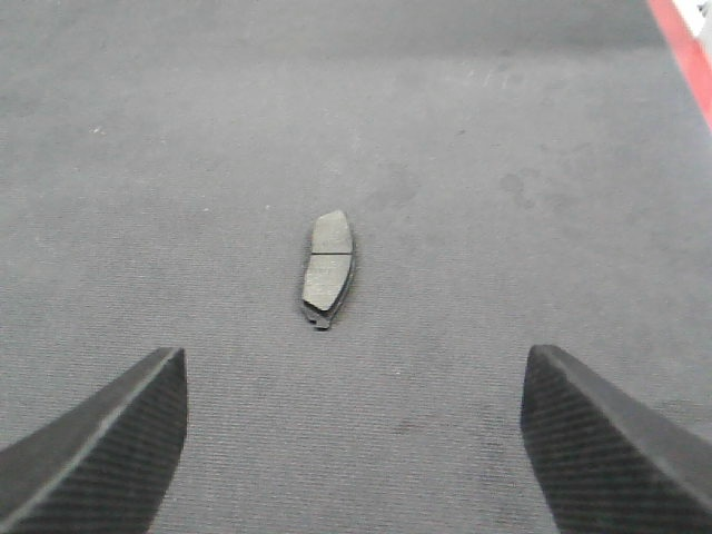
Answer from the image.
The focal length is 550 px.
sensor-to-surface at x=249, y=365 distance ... 389 millimeters
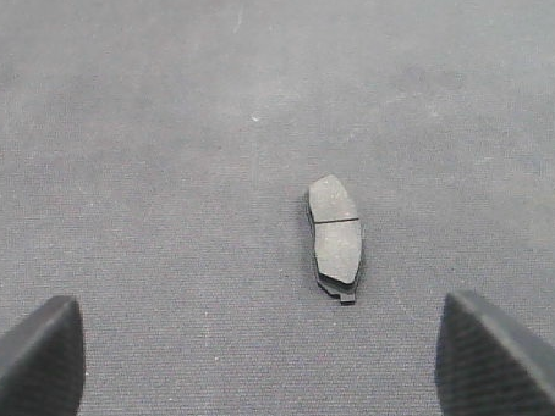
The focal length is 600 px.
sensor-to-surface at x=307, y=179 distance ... 490 millimeters
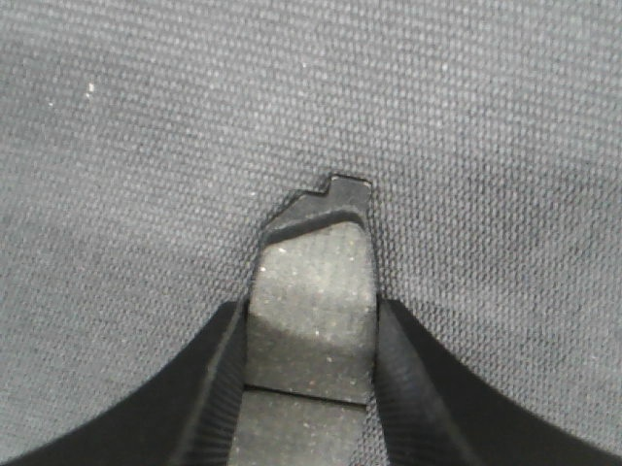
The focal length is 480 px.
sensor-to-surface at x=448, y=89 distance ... 125 millimeters
